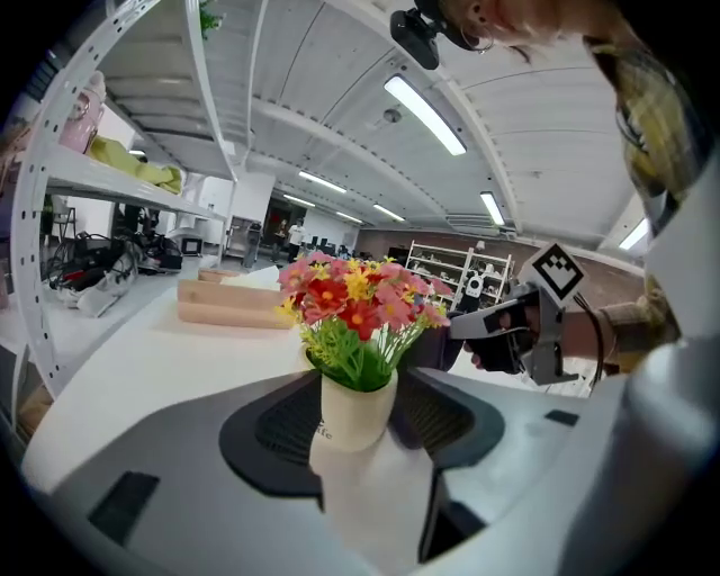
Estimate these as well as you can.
Operator: How far from the camera would you say the spot at pixel (461, 210) is? In cm, please.
Robot: 384.4
Operator: What's the depth of the spot at pixel (241, 353) in this frame? In cm, please.
Robot: 21.9
Operator: The spot at pixel (261, 141) or the spot at pixel (250, 315), which one's closer?
Robot: spot at pixel (250, 315)
Operator: Camera distance of the spot at pixel (339, 425)? In cm, please.
Robot: 13.3
Operator: Quick sanity check: the spot at pixel (263, 284) more than 26 centimetres out from the camera? (yes/no)
Robot: yes
